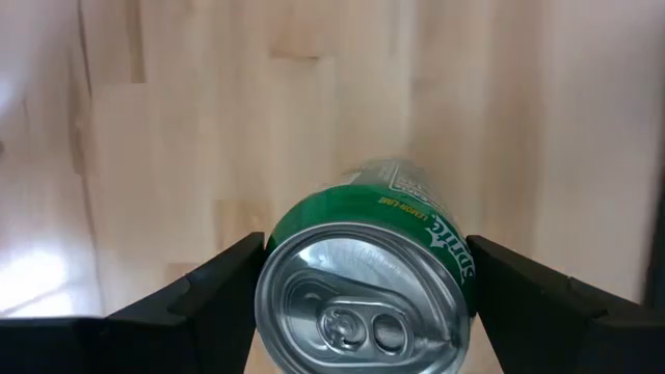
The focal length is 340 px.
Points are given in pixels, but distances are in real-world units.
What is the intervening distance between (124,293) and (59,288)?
0.055 meters

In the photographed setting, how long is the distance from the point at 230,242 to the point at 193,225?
0.092 ft

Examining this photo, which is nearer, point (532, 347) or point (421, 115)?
point (532, 347)

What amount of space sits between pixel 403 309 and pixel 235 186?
0.542 feet

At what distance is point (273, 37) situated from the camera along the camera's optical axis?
0.204m

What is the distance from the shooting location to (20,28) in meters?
0.226

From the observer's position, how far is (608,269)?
0.198 m

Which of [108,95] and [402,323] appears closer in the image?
[402,323]

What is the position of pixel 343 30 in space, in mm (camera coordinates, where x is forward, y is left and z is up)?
(198, -5, 94)

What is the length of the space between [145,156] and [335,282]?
0.198 meters

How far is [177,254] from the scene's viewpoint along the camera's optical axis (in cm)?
23.6

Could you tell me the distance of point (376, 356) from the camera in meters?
0.085

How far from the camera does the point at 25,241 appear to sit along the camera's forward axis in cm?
25.2

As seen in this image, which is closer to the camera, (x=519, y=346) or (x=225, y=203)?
(x=519, y=346)

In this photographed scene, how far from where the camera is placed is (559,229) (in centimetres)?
19.8

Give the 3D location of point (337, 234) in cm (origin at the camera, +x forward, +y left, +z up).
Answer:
(8.4, 0.0, -1.1)

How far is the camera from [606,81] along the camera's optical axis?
183 millimetres

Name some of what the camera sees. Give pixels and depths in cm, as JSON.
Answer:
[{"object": "green Sprite can", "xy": [366, 281], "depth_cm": 8.3}]
